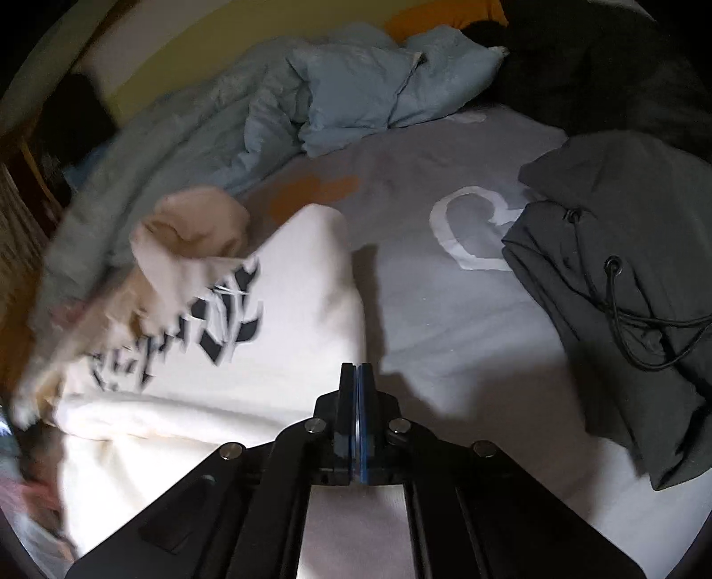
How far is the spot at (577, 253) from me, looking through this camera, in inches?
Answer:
4.6in.
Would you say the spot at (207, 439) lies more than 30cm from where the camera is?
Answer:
Nope.
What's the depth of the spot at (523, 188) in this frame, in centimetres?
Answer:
21.9cm.
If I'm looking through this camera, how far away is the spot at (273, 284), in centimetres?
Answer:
18.1cm.
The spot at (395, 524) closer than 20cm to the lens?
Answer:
Yep.
